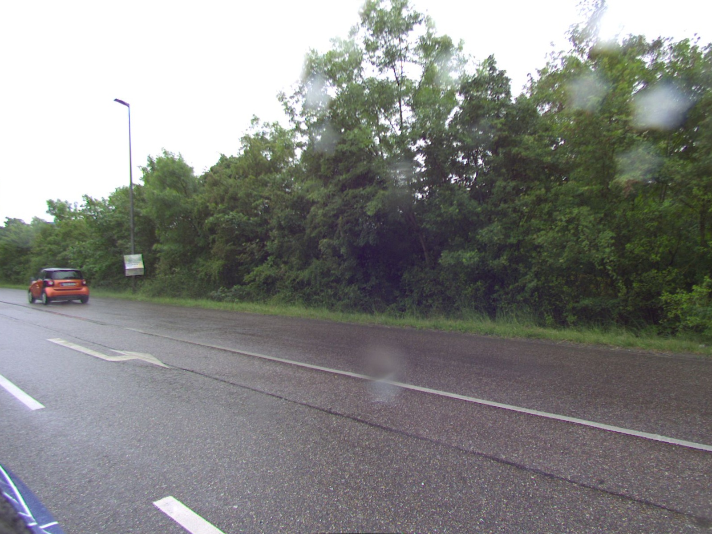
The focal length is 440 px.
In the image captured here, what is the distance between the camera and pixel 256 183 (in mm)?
19718

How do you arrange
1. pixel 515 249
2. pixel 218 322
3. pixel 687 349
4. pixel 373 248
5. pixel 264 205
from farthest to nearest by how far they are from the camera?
pixel 264 205 > pixel 373 248 > pixel 218 322 > pixel 515 249 > pixel 687 349

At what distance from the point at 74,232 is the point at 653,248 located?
39.6 m

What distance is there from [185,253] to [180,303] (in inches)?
141

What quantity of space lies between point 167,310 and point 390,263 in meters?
8.51

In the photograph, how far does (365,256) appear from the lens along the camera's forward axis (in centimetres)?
1576

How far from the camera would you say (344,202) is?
14.3 meters

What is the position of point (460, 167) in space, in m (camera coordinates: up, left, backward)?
(2.80, -3.04, -12.77)

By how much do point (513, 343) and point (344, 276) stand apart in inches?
271

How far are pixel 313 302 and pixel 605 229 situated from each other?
9.19m

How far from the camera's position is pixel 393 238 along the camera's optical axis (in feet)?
44.2

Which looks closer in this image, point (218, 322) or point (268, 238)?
point (218, 322)

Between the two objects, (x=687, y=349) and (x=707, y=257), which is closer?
(x=687, y=349)

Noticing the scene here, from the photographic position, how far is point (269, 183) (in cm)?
1819

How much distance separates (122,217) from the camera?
2732cm

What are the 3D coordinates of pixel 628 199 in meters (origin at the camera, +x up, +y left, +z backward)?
(1.55, -6.42, -10.32)

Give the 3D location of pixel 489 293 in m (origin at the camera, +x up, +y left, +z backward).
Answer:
(-0.69, -3.55, -11.77)

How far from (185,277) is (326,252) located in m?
9.06

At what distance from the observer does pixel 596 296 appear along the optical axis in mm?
10758

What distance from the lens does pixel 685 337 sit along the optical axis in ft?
26.9

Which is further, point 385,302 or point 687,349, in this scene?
point 385,302

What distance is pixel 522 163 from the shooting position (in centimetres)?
1218

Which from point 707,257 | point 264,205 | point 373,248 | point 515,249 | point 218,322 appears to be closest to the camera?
point 707,257
